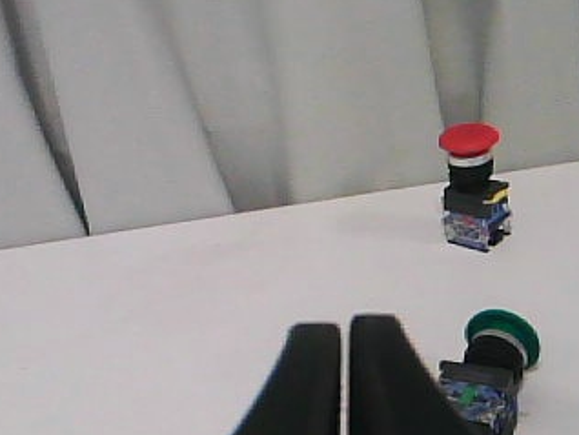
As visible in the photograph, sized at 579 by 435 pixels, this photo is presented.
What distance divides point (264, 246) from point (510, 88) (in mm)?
209

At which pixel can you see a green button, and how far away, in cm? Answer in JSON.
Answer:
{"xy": [492, 372], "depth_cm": 40.5}

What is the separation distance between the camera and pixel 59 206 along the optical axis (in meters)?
0.694

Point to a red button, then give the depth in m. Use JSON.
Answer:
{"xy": [472, 177], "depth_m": 0.546}

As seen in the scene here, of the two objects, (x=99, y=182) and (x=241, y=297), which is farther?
(x=99, y=182)

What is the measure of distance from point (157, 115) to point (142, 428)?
0.252 m

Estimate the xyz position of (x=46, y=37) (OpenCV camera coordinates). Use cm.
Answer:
(-16.4, -12.3, 61.8)

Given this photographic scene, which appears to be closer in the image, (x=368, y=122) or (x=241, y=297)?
(x=241, y=297)

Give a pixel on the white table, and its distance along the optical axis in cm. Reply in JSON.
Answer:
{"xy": [57, 357], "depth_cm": 55.9}

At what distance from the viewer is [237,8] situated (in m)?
0.628

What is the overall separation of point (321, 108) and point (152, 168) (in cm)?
13.4

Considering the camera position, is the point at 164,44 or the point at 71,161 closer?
the point at 164,44

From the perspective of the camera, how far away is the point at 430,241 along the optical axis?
23.27 inches

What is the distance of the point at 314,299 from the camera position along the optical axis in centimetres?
55.5

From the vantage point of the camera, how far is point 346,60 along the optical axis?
625 millimetres

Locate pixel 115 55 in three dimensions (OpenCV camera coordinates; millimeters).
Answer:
(-120, -113, 626)

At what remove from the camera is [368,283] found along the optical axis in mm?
559

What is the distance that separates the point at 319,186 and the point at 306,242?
73mm

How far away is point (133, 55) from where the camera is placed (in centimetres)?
62.7

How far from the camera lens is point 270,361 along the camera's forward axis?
20.01 inches
